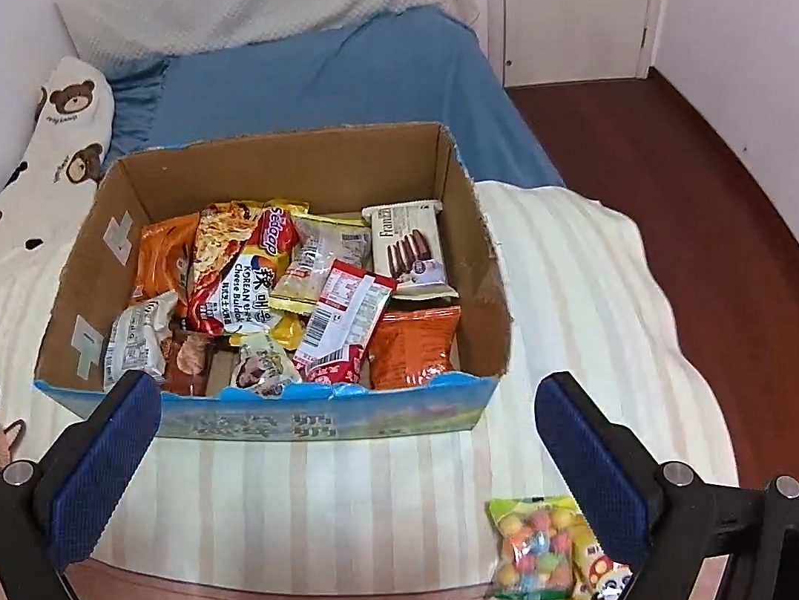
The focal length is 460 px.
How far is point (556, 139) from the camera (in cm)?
168.2
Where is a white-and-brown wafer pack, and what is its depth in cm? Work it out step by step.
Position in the image: (409, 253)
Opposite edges: (373, 259), (440, 246)
Apparent span = √((440 - 373)² + (259 - 246)²) = 68 px
Actual span ≈ 6.1 cm
Depth = focal length · actual span / apparent span = 460 · 6.1 / 68 = 41.3 cm
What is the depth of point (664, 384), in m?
0.317
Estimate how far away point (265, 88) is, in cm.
132.9
